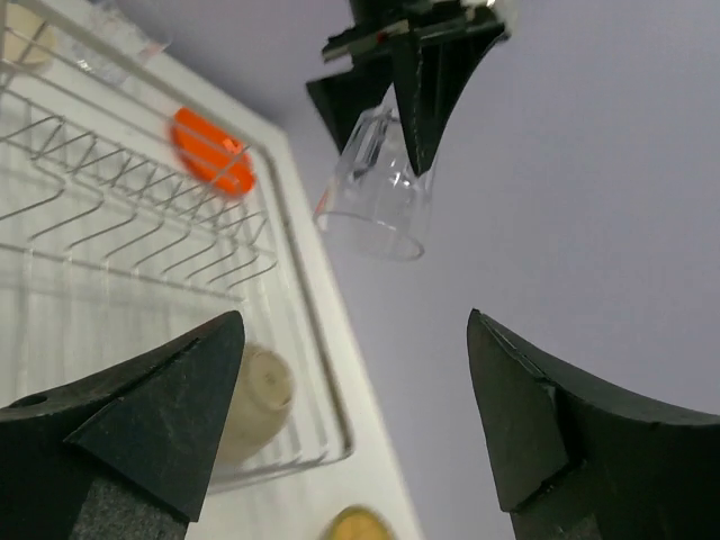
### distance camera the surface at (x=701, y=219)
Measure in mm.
~556 mm

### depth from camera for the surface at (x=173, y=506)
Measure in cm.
~9.9 cm

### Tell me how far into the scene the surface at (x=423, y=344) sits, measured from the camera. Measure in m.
~0.721 m

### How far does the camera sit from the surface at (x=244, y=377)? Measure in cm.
~39.5 cm

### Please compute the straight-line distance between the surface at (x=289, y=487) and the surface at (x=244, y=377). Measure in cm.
~18.2 cm

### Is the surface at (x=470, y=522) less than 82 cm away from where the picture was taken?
yes

